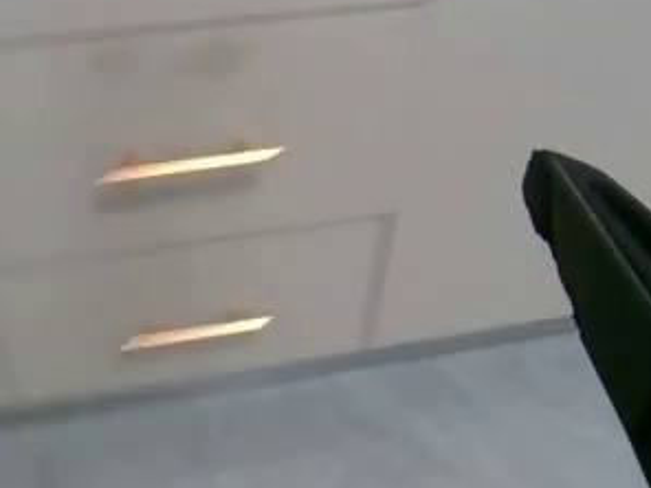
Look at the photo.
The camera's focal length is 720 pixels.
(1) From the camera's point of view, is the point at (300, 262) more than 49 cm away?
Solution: Yes
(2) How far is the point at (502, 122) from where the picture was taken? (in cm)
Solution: Approx. 70.3 cm
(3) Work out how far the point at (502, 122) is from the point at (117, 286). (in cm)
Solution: Approx. 40.2 cm
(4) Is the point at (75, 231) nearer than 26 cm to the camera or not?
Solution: No
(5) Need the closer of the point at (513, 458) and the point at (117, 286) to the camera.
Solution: The point at (117, 286)
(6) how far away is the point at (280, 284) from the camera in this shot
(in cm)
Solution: Approx. 76.7 cm
